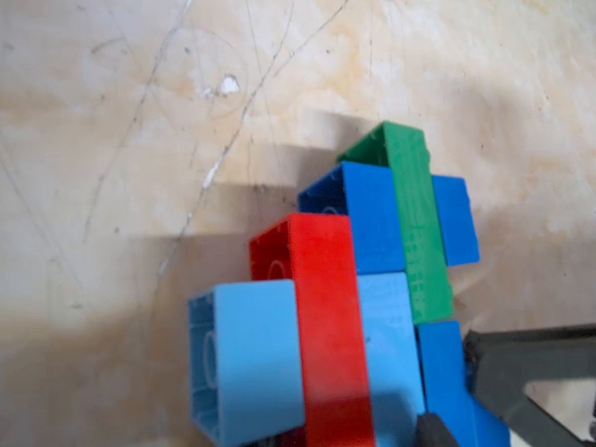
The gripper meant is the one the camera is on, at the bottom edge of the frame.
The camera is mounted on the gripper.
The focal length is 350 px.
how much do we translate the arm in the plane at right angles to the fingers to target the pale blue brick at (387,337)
Right by 0.012 m, up by 0.021 m.

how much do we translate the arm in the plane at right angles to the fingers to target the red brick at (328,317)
Left by 0.004 m, up by 0.032 m.

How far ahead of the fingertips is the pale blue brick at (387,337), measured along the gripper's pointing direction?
About 0.012 m.

